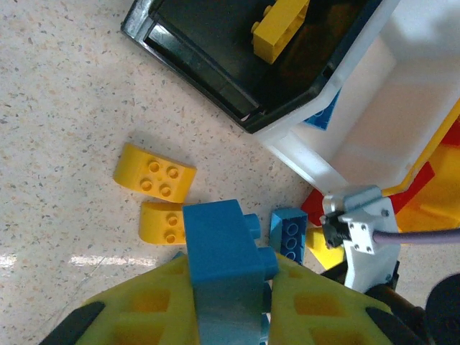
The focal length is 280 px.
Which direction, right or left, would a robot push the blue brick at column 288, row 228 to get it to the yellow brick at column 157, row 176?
Left

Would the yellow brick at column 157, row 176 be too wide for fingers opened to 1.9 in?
No

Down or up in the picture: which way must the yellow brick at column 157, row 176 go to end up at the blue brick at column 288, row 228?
Down

